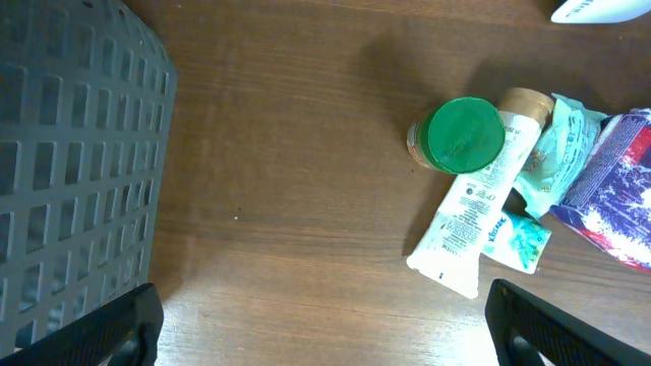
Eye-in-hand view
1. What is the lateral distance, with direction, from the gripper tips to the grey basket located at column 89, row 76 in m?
left: 0.148
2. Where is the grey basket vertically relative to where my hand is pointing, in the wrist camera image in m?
up: 0.042
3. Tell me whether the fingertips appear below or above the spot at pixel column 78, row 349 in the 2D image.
above
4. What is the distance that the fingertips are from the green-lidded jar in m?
0.224
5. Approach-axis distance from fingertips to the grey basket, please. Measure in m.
0.141
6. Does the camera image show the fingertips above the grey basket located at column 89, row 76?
no
